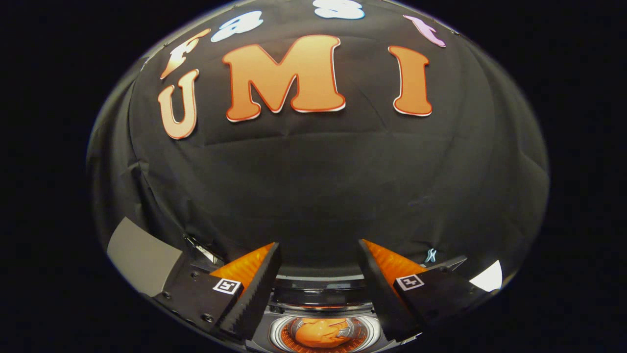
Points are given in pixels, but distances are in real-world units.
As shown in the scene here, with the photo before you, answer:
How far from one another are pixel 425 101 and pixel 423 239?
86.7 cm

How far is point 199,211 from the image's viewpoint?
0.659 meters

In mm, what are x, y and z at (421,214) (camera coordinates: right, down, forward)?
(512, 204, 640)

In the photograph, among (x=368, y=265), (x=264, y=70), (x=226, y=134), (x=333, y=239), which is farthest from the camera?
(x=333, y=239)

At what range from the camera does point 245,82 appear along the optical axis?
36.7cm

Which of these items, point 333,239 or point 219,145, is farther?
point 333,239

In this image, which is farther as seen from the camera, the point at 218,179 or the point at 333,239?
the point at 333,239

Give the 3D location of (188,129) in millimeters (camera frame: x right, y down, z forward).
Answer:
(-522, -229, 440)

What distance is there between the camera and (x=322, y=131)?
46.5 cm

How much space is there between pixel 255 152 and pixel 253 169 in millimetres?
74

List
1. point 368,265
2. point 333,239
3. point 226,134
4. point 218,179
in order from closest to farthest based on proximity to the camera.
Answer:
1. point 368,265
2. point 226,134
3. point 218,179
4. point 333,239

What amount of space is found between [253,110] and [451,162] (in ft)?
2.665

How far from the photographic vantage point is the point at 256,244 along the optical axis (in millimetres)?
736

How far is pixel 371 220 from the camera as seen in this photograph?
25.07 inches

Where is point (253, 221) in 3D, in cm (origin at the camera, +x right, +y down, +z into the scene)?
(-29.6, 22.3, 65.1)

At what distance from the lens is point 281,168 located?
0.527m

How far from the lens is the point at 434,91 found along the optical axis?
1.195ft

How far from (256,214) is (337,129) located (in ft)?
1.668

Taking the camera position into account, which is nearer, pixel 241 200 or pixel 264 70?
pixel 264 70

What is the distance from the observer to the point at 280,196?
580mm

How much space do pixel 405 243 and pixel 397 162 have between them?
1.980ft

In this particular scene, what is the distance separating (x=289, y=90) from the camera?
0.395m

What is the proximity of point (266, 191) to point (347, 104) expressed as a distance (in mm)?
448
